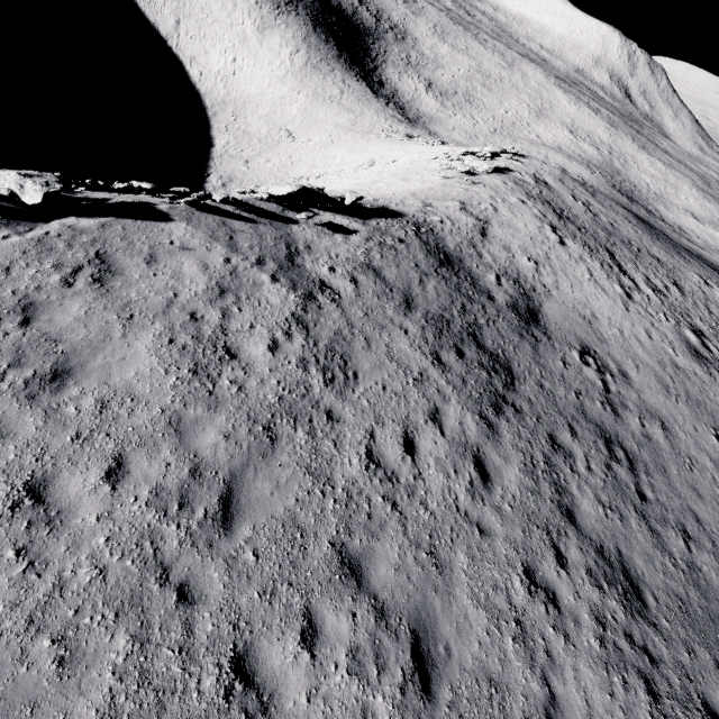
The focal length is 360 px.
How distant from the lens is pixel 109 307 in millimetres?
8047

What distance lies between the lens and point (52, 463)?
19.2 ft

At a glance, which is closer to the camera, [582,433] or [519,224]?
[582,433]

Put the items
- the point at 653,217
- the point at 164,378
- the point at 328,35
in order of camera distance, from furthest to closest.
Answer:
1. the point at 328,35
2. the point at 653,217
3. the point at 164,378

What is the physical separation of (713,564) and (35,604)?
48.4 feet

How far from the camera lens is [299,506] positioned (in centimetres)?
679

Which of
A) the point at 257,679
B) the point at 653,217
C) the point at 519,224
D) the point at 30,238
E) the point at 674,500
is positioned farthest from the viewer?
the point at 653,217

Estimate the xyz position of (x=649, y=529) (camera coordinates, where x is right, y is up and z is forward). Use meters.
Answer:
(7.72, -4.52, 9.55)

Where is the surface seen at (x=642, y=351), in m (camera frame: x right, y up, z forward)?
(12.53, 0.37, 15.94)

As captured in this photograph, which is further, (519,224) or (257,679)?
(519,224)

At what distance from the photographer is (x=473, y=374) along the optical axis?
10.9m

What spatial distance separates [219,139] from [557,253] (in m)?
54.8

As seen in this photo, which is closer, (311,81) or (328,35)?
(311,81)

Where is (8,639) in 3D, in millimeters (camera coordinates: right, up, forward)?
(-4417, -3527, 4523)

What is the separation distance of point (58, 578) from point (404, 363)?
809cm

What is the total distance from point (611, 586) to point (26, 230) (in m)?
16.1

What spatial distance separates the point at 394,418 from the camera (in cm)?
887

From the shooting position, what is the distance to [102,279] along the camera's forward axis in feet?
27.9

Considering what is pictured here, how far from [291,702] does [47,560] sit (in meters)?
4.00

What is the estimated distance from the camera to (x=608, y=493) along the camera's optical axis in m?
9.83

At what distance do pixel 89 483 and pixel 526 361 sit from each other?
12179 millimetres

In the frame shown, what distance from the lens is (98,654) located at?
471 cm

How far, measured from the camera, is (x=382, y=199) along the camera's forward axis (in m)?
20.2
